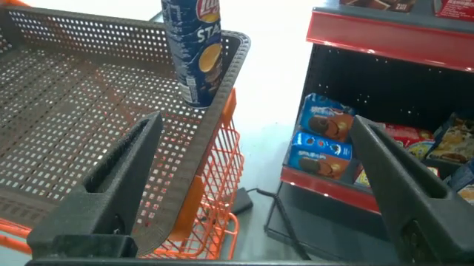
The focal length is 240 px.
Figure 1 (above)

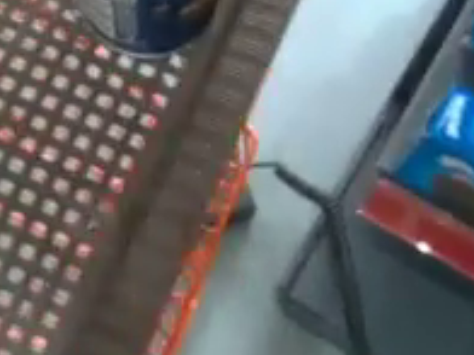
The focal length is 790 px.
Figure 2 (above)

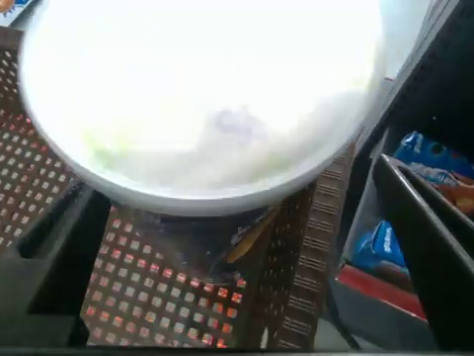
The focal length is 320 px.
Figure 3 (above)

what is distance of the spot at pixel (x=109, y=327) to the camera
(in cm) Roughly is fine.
Maybe 23 cm.

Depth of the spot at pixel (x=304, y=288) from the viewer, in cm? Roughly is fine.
It's about 17 cm away.

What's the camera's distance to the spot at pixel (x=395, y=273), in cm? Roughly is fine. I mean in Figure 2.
Close to 112 cm.

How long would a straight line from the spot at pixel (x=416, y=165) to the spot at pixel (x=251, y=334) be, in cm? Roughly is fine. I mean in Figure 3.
Roughly 41 cm in a straight line.

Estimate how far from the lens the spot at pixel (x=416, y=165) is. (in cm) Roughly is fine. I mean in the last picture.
Depth: 51 cm.

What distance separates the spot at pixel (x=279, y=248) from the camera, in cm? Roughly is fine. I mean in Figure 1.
I'd say 101 cm.

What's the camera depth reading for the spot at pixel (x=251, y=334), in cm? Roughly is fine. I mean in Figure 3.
Its depth is about 22 cm.

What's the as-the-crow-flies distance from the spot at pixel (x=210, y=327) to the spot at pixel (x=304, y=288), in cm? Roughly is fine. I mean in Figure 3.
Approximately 9 cm.

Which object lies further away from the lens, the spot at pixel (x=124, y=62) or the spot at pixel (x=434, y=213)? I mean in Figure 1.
The spot at pixel (x=124, y=62) is further.

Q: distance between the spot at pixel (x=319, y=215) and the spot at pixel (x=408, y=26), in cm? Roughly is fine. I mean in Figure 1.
The distance is about 89 cm.

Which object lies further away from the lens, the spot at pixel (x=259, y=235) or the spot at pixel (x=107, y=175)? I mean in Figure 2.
It's the spot at pixel (x=259, y=235).

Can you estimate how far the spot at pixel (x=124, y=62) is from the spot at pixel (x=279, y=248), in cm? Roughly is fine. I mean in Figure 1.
91 cm or so.

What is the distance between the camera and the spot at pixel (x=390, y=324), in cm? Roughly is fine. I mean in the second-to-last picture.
Close to 110 cm.

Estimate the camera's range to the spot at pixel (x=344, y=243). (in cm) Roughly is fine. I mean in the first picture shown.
I'd estimate 97 cm.

